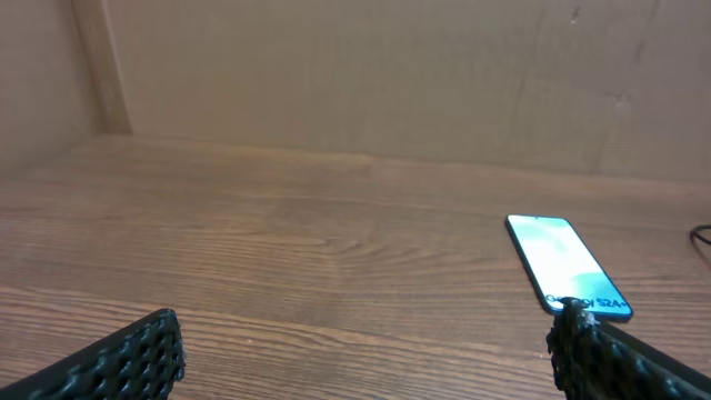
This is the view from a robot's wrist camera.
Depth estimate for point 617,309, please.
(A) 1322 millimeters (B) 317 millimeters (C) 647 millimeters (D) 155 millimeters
B
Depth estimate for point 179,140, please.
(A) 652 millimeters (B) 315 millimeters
A
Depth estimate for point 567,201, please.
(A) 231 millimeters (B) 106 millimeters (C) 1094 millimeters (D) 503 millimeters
D
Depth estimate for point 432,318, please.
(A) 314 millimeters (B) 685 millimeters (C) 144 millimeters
A
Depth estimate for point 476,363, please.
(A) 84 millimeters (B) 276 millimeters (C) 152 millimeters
B
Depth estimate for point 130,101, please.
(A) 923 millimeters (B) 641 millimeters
B
